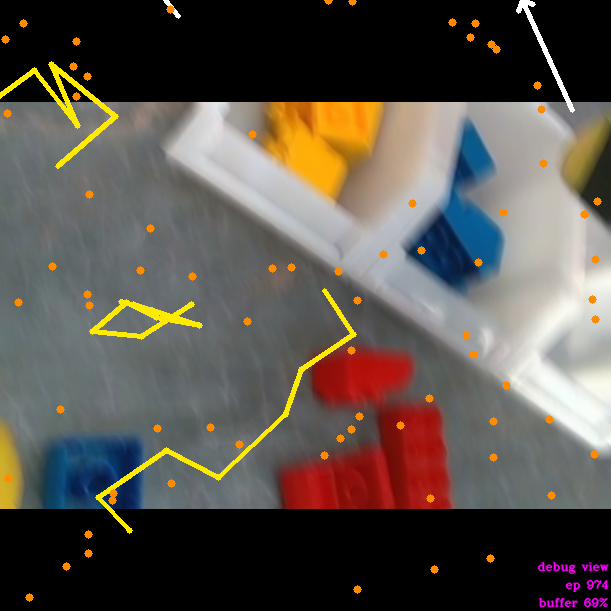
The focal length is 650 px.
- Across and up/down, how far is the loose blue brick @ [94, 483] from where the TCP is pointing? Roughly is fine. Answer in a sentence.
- Getting the TCP in line with the loose blue brick @ [94, 483] takes 0.09 m to the left and 0.13 m down.
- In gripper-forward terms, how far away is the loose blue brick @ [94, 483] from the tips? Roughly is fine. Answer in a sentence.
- The gripper's remaining advance to be level with the loose blue brick @ [94, 483] is 0.11 m.
